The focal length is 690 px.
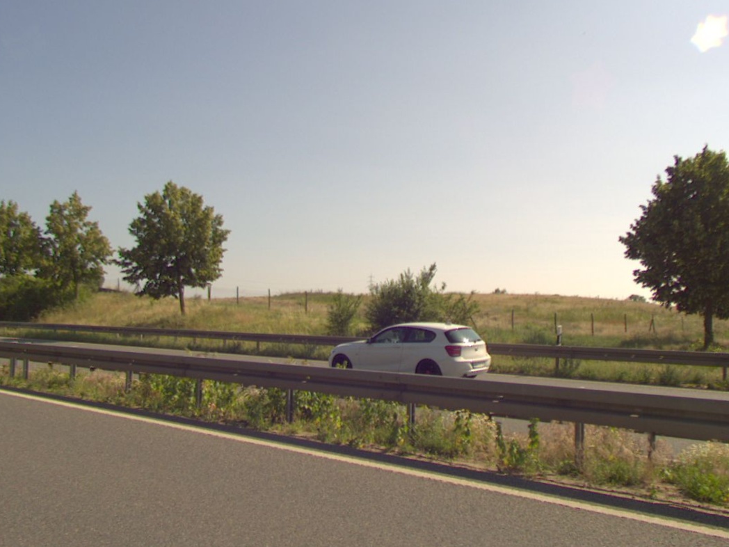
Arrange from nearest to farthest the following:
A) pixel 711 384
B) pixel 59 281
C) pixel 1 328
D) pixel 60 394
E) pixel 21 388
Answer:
pixel 60 394 → pixel 21 388 → pixel 711 384 → pixel 1 328 → pixel 59 281

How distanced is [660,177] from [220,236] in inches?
875

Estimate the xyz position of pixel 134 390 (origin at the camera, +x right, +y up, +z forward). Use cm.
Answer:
(-388, -193, 1165)

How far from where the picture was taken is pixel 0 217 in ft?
194

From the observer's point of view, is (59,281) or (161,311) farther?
(59,281)

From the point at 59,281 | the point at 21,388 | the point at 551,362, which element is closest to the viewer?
the point at 21,388

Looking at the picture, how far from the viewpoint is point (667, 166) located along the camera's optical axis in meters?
26.7

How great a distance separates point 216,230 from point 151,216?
3652 mm

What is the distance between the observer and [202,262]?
37165 millimetres

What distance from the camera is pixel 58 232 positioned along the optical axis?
46106 mm

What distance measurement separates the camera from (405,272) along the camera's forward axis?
91.4 feet

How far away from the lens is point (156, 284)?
37.2m

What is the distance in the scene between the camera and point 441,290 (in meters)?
25.5

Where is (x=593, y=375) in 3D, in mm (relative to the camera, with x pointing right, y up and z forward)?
(5653, -2449, 17097)

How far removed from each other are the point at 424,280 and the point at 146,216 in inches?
676

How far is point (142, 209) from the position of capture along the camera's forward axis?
3666cm

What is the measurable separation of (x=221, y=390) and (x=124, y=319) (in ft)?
113

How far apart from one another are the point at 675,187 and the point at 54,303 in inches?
1544

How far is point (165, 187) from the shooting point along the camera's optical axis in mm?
38149

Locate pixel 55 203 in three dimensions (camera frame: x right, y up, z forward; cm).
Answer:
(-2126, 465, 4773)

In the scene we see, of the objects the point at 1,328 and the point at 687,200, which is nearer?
the point at 687,200

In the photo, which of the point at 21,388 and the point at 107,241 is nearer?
the point at 21,388

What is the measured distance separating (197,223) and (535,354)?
2623cm
